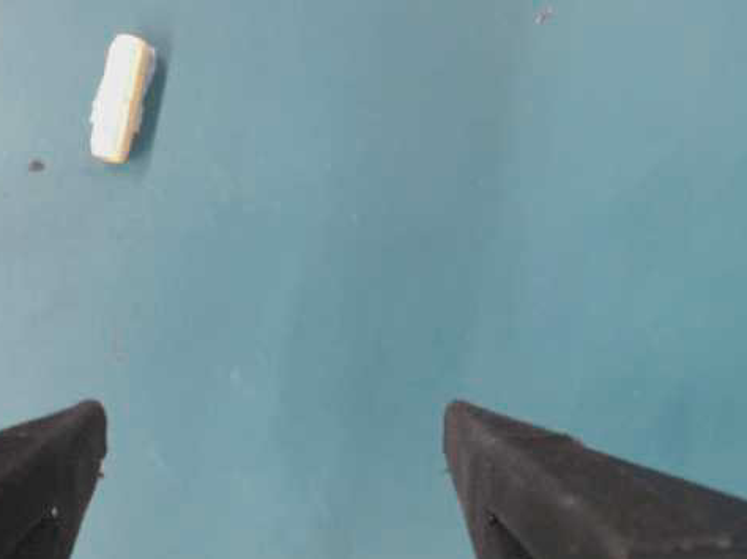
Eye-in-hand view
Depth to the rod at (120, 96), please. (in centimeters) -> 19.8 centimeters
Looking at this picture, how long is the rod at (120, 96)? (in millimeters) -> 24 millimeters
